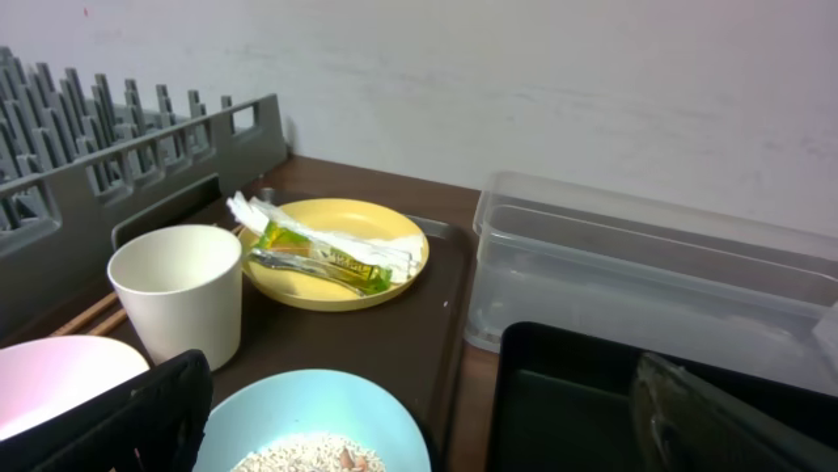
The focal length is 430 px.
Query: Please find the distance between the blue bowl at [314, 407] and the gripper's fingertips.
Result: 7.0 in.
